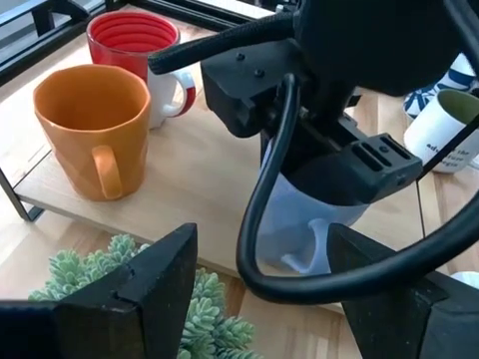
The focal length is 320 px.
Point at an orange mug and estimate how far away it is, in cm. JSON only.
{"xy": [92, 100], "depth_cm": 28.7}
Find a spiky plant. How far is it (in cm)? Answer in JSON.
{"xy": [208, 333], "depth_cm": 18.1}
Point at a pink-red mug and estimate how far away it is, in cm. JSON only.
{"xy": [128, 34], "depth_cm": 33.8}
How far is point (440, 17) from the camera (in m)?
0.107
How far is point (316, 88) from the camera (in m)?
0.191
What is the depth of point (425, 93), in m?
0.529
